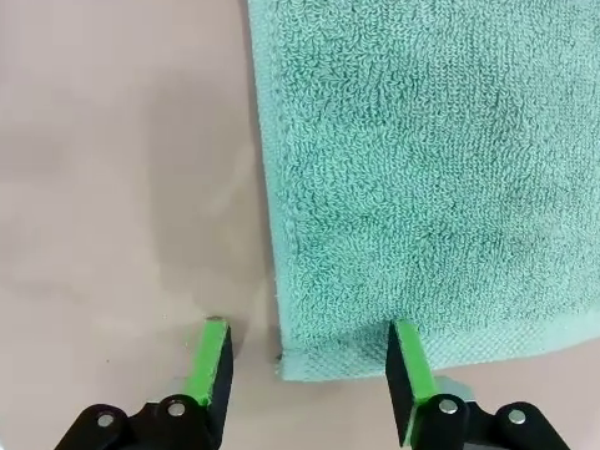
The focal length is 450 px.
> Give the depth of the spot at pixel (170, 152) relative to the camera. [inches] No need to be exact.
Roughly 5 in.
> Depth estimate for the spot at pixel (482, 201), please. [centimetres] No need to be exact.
Roughly 14 cm.
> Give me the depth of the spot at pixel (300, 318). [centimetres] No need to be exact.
Roughly 15 cm.
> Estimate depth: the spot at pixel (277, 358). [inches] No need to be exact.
Roughly 6 in.
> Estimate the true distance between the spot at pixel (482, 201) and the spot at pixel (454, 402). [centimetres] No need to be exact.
Roughly 7 cm.
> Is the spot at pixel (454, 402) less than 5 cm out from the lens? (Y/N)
N.
